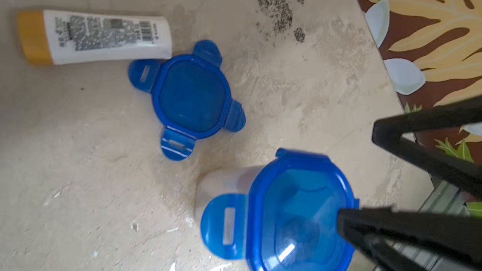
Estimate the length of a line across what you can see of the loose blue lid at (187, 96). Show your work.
Actual span ≈ 8.6 cm
Edge pixels: (154, 112), (227, 79)
Span in pixels = √((227 - 154)² + (112 - 79)²) = 80 px
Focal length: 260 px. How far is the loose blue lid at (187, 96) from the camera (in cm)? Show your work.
Distance = focal length × actual span / span in pixels = 260 × 8.6 / 80 = 27.9 cm
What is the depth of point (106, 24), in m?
0.230
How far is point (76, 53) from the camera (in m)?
0.222
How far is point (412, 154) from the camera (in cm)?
14.9
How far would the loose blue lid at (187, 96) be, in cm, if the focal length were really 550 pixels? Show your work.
Distance = focal length × actual span / span in pixels = 550 × 8.6 / 80 = 59.1 cm
